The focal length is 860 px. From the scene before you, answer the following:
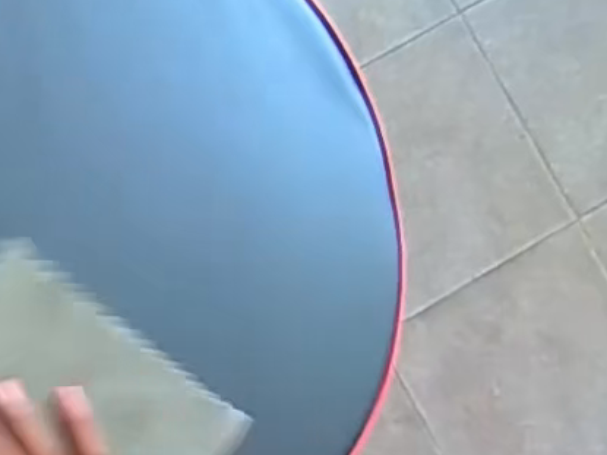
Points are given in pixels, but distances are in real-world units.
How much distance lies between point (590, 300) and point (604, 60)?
379 mm

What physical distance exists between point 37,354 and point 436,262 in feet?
3.251

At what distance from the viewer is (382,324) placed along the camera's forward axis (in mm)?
690

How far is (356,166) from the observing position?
69.0 cm

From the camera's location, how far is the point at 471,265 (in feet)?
4.725

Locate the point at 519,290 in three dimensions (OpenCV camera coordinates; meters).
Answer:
(0.334, 0.099, 1.459)

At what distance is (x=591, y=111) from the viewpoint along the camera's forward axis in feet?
4.776

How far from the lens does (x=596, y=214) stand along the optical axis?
4.817ft

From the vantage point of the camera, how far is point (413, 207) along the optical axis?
1.444 metres

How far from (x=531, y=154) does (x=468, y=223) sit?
0.486ft

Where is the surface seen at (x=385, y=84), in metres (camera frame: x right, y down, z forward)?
(0.124, -0.229, 1.413)

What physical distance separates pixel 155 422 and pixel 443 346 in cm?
93.4

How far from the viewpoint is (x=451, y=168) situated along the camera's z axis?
4.721ft

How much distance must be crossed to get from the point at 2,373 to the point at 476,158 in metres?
1.065

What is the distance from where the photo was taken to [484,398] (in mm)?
1458

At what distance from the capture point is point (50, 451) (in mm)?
512

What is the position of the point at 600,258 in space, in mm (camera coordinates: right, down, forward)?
(459, 48, 1475)
